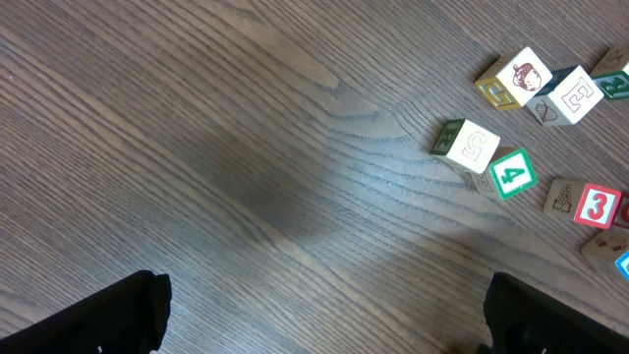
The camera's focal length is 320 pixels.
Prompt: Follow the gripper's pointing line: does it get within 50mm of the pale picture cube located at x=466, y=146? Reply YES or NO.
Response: NO

